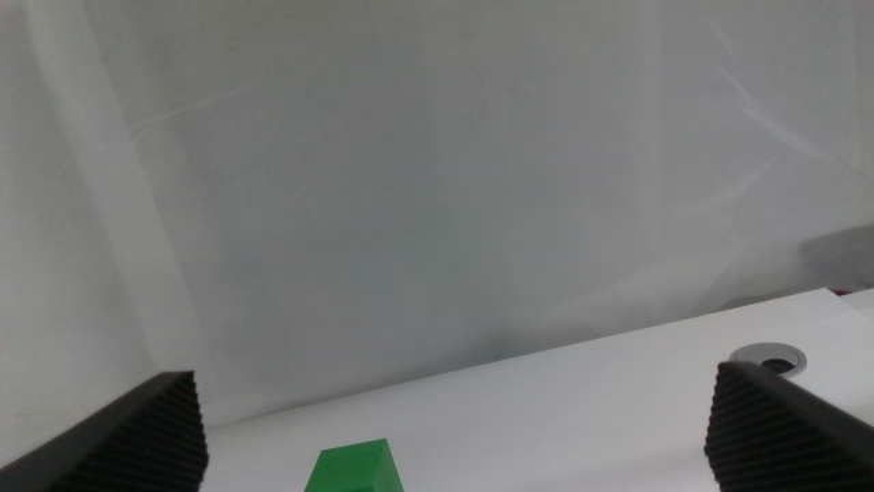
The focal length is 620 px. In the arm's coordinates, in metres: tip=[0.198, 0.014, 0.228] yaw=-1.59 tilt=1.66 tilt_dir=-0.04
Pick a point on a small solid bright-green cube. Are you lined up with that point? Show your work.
Small solid bright-green cube: at (353, 469)
Spot straight below the gripper: below the picture
Gap right in the picture ≈ -0.108 m
Gap up in the picture ≈ 0.254 m
Picture right, in the arm's axes = (cos(yaw), sin(yaw)) = (cos(-1.59), sin(-1.59)) = (-0.019, -1.000)
Picture up, in the arm's axes = (-sin(yaw), cos(yaw)) = (1.000, -0.019)
Move = gap right * picture right + gap up * picture up = -0.108 * (-0.019, -1.000) + 0.254 * (1.000, -0.019) = (0.256, 0.103) m
Target = tip + move = (0.198, 0.014) + (0.256, 0.103) = (0.454, 0.117) m
Distance to move = sqrt(0.256^2 + 0.103^2) = 0.276 m
Lined up (within 0.02 m)? 0.276 >= 0.02, so no
